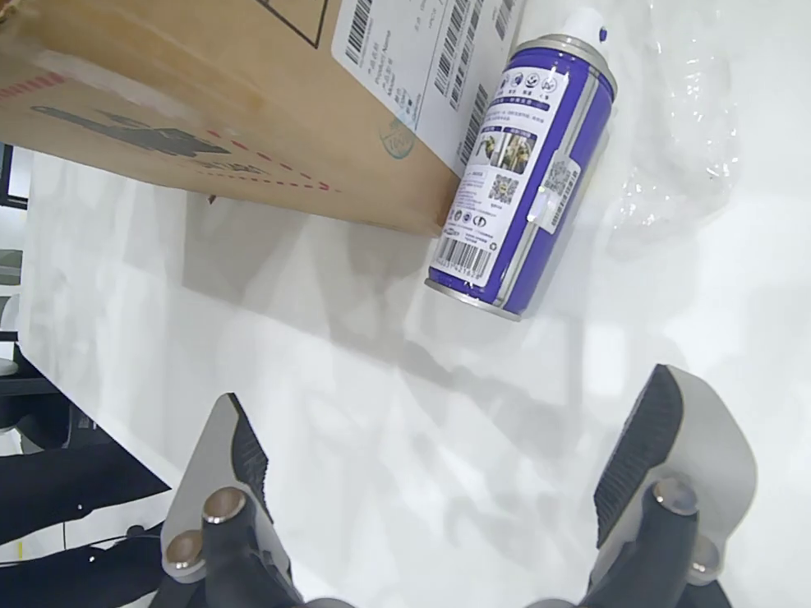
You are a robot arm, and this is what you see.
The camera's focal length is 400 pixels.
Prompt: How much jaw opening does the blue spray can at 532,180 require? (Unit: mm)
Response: 45 millimeters

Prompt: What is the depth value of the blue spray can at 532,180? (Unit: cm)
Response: 14.3 centimeters

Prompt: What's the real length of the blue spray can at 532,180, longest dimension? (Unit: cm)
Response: 10.7 centimeters

